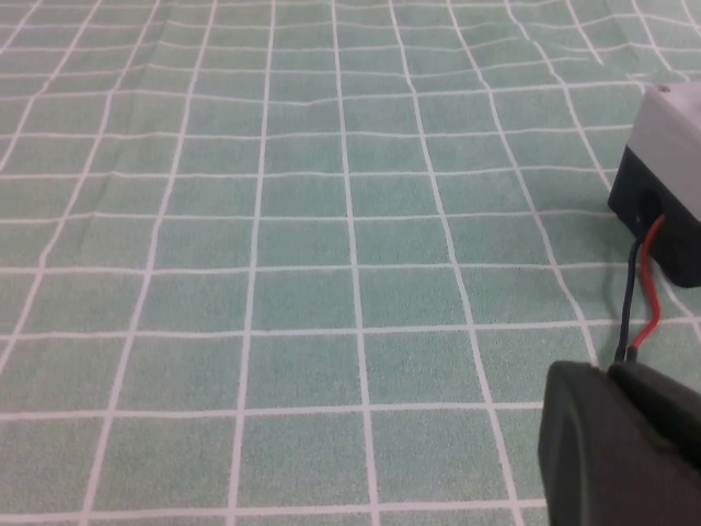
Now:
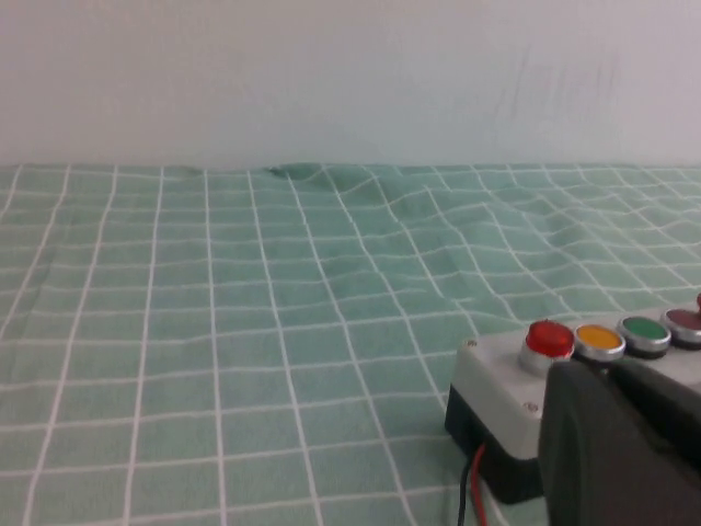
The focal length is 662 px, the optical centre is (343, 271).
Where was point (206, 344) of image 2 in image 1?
[332, 107]
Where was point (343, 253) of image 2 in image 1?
[487, 20]
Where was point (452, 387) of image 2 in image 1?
[628, 149]
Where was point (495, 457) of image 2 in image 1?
[676, 233]
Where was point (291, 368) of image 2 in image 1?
[427, 136]
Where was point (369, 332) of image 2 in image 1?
[519, 102]
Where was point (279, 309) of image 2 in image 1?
[413, 76]
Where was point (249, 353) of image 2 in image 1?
[379, 119]
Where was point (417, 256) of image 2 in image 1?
[577, 27]
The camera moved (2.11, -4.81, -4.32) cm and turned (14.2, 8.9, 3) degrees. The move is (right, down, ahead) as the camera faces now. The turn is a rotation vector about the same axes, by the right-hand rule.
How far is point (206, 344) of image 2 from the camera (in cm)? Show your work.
Same point in image 1: (332, 107)
Lens distortion: small
Corrected for the turn = (332, 107) rotated by (-14.2, -8.9, -3) degrees = (225, 277)
Shift in y = 277 − 344 = -67 px
Pixels from centre = 277 − 271 = 6 px
Depth = (focal length × move down − pixels from centre × move ahead) / shift = (662 × (-4.81) − 6 × (-4.32)) / (-67) = (-3184.22 − (-25.92)) / (-67) = -3158.3 / (-67) = 47.1 cm
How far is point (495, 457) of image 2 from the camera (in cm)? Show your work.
Same point in image 1: (676, 233)
Lens distortion: small
Corrected for the turn = (676, 233) rotated by (-14.2, -8.9, -3) degrees = (561, 382)
Shift in y = 382 − 457 = -75 px
Pixels from centre = 382 − 271 = 111 px
Depth = (focal length × move down − pixels from centre × move ahead) / shift = (662 × (-4.81) − 111 × (-4.32)) / (-75) = (-3184.22 − (-479.52)) / (-75) = -2704.7 / (-75) = 36.1 cm
